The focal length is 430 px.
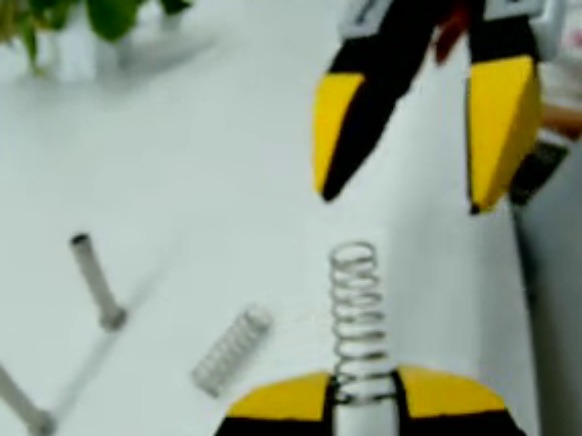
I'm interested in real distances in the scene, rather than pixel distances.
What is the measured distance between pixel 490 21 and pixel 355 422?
0.172 meters

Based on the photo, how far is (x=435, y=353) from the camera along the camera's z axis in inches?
8.02

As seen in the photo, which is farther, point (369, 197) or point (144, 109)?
point (144, 109)

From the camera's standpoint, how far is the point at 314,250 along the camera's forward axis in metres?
0.273

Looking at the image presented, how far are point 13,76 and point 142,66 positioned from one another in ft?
0.921

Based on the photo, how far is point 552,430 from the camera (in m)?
0.168

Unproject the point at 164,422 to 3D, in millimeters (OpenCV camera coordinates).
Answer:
(-60, 94, 179)

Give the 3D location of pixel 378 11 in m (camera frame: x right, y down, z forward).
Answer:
(0.035, -0.086, 0.164)

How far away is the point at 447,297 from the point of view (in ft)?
0.764

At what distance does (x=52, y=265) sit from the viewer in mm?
264

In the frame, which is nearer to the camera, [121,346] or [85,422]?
[85,422]

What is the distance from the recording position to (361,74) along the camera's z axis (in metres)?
0.154

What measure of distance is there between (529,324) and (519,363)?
0.046 m

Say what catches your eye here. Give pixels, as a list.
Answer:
- held spring (357, 314)

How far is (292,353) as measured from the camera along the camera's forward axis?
0.690ft

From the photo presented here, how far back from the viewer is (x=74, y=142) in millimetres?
411

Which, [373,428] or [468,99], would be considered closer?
[468,99]

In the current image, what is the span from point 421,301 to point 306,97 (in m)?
0.316
